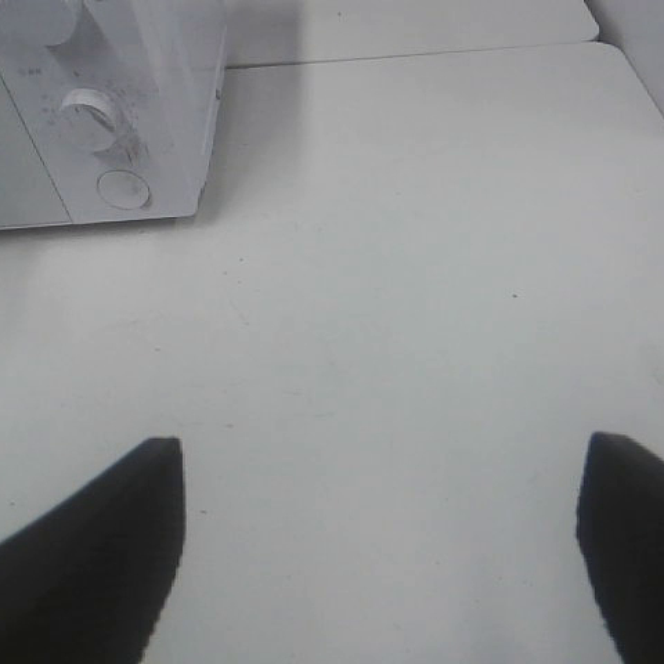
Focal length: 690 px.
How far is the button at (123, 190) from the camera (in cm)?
48.3
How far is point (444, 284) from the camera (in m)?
0.496
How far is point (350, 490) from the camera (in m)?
0.392
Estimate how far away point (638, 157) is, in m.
0.587
